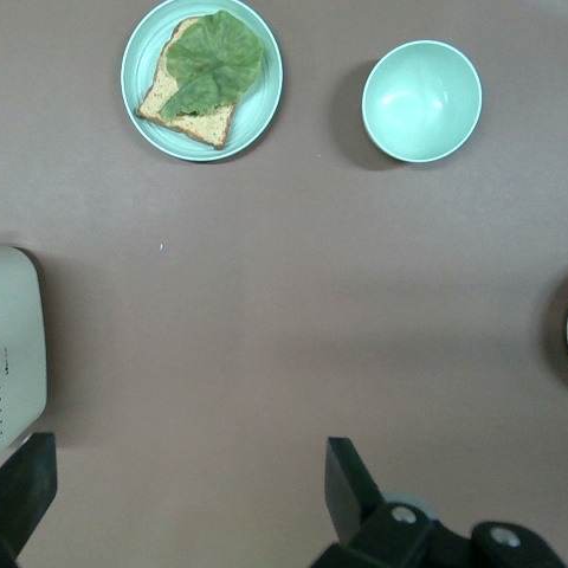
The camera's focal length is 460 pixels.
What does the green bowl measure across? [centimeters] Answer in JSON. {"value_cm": 13.4}
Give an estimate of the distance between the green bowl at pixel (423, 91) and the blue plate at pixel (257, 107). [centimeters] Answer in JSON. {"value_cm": 20.2}
